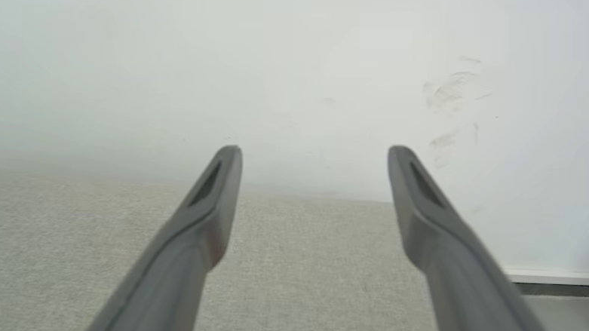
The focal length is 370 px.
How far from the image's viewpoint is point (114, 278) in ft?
1.081

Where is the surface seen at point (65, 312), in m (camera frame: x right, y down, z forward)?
(-0.176, 0.113, 0.297)

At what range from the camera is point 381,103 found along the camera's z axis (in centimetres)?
59.1

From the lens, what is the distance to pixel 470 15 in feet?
1.683

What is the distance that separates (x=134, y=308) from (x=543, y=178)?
2.561ft

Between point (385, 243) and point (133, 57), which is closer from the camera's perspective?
point (385, 243)

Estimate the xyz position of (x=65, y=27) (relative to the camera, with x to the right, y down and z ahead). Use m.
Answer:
(-0.330, -0.199, 0.527)

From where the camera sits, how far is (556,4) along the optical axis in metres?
0.501

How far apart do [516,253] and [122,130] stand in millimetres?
805

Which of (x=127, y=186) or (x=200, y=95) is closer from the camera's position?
(x=127, y=186)

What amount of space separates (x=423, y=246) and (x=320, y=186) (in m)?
0.591

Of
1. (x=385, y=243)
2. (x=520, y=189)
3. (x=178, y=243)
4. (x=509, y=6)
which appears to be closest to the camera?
(x=178, y=243)

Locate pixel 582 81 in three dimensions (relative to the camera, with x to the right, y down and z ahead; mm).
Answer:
(471, -136, 566)

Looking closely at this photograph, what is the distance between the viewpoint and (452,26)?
0.523 meters

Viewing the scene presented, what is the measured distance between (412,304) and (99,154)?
547mm

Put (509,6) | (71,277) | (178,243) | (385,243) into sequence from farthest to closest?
(509,6)
(385,243)
(71,277)
(178,243)

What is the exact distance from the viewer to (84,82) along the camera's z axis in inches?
22.49

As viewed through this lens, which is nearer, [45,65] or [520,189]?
[45,65]

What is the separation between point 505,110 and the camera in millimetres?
595

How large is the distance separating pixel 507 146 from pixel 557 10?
0.233 m

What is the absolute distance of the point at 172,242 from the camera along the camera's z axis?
8.0 centimetres

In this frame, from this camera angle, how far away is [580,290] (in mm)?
824

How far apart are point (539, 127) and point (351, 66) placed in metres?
0.351
